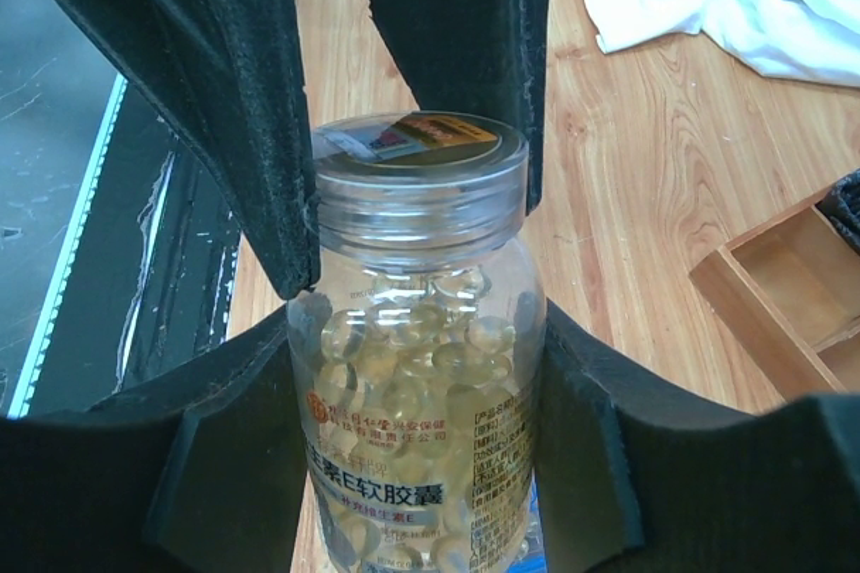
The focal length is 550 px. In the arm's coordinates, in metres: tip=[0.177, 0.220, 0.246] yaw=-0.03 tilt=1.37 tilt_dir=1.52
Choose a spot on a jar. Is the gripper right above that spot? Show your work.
Jar: pixel (416, 340)
Going straight down, the gripper lands at: (424, 302)
Error right in the picture ≈ -0.002 m
Error up in the picture ≈ -0.027 m
Picture right, in the arm's axes = (cos(yaw), sin(yaw)) = (cos(-0.03), sin(-0.03)) = (1.000, -0.030)
Picture up, in the arm's axes = (-sin(yaw), cos(yaw)) = (0.030, 1.000)
Move = error right · picture right + error up · picture up = -0.002 · (1.000, -0.030) + (-0.027) · (0.030, 1.000) = (-0.003, -0.027) m
Target = tip + move = (0.177, 0.220) + (-0.003, -0.027) = (0.174, 0.193) m
Distance to move = √((-0.003)² + (-0.027)²) = 0.027 m
Lined up (within 0.02 m)? 0.027 ≥ 0.02, so no
